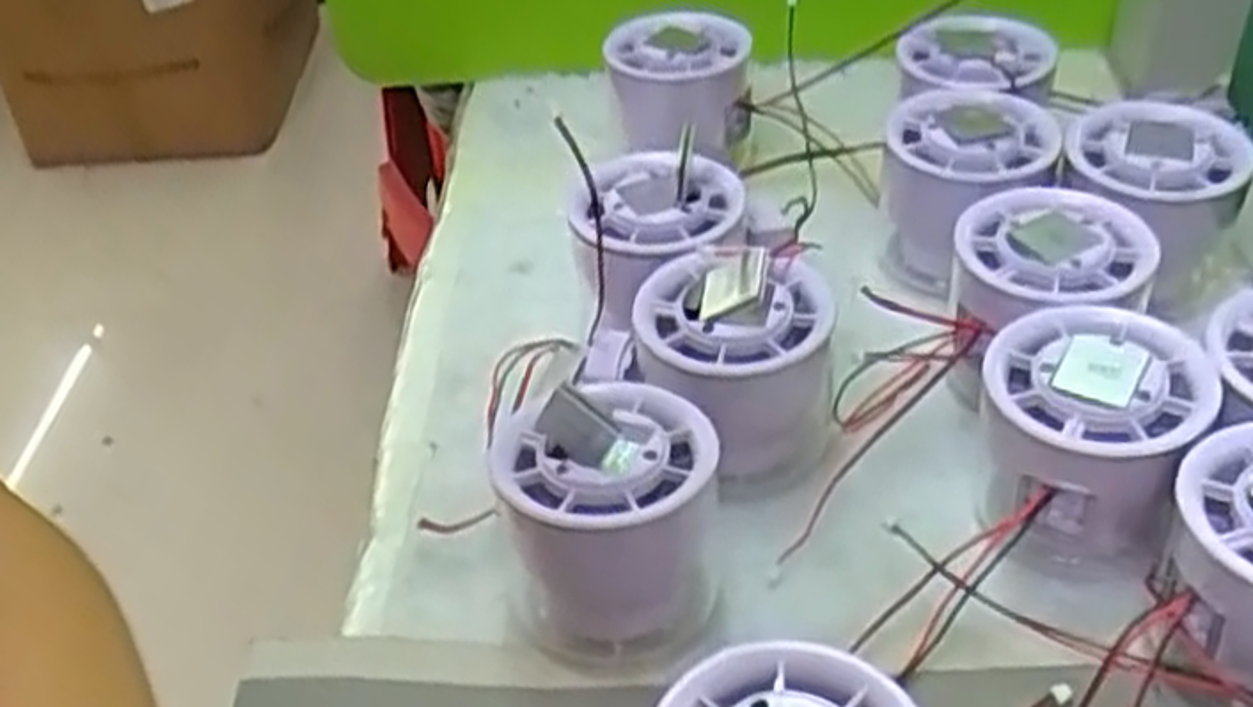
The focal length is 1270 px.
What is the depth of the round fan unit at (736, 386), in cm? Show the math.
Opposite edges: (720, 256), (722, 483)
Real span ~ 6.8 cm
Span in pixels = sqrt((722 - 720)**2 + (483 - 256)**2) = 227 px
Depth = focal length * real span / span in pixels = 1270 * 6.8 / 227 = 38.0 cm
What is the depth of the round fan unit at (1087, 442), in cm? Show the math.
Opposite edges: (1101, 306), (1101, 577)
Real span ~ 7.3 cm
Span in pixels = 577 - 306 = 271 px
Depth = focal length * real span / span in pixels = 1270 * 7.3 / 271 = 34.2 cm
